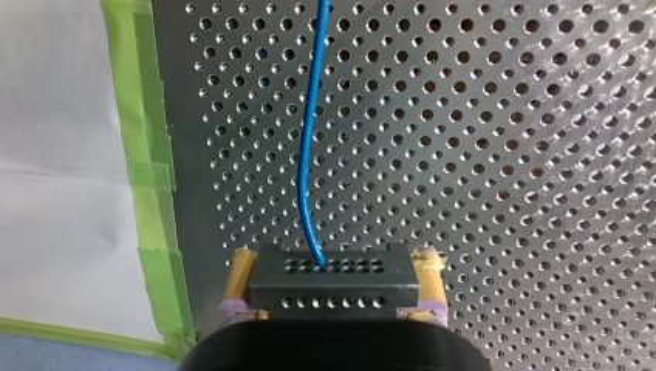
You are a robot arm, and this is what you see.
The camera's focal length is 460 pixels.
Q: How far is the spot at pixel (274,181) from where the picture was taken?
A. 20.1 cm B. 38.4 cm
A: B. 38.4 cm
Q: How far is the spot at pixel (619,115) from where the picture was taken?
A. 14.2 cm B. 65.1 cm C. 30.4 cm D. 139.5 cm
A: C. 30.4 cm
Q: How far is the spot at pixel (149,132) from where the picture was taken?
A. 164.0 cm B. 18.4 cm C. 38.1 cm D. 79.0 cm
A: C. 38.1 cm
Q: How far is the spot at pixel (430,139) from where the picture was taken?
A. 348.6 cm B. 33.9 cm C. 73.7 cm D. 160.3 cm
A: B. 33.9 cm
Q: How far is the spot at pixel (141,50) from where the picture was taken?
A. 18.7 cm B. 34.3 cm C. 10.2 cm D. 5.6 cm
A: B. 34.3 cm
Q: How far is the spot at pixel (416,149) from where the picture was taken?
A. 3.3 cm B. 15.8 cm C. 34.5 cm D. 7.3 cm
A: C. 34.5 cm
